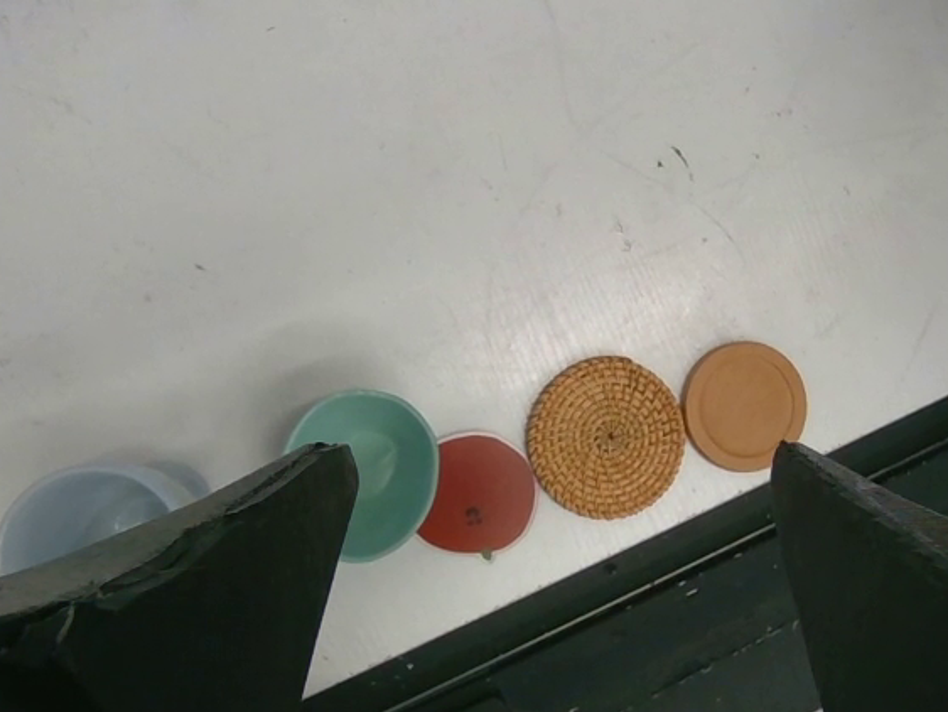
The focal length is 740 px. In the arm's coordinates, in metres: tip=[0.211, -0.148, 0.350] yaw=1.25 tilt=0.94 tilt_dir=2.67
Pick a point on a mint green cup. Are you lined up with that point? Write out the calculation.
Mint green cup: at (368, 420)
Where the gripper would land if lowered vertically: (464, 421)
Error right in the image ≈ -0.059 m
Error up in the image ≈ 0.000 m
Image right, in the arm's axes = (cos(yaw), sin(yaw)) = (cos(1.25), sin(1.25)) = (0.315, 0.949)
Image up, in the arm's axes = (-sin(yaw), cos(yaw)) = (-0.949, 0.315)
Move = error right × image right + error up × image up = -0.059 × (0.315, 0.949) + 0.000 × (-0.949, 0.315) = (-0.019, -0.056) m
New position = tip + move = (0.211, -0.148) + (-0.019, -0.056) = (0.192, -0.204) m
Distance to move = √((-0.019)² + (-0.056)²) = 0.059 m
Lined up (within 0.02 m)? 0.059 ≥ 0.02, so no
